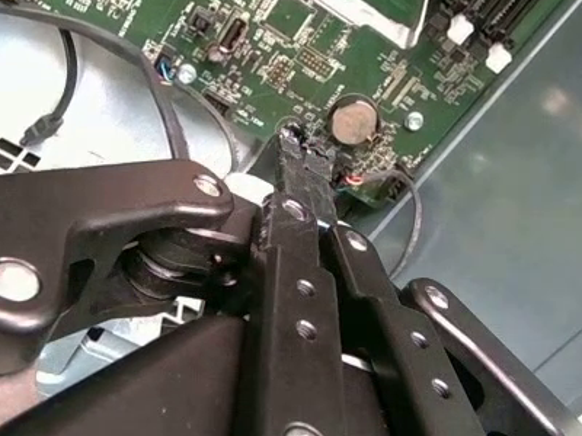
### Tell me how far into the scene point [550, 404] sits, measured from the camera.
About 10.6 centimeters

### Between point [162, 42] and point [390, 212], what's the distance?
About 12.8 centimeters

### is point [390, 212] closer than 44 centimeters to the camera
Yep

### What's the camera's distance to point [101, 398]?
About 6.4 centimeters

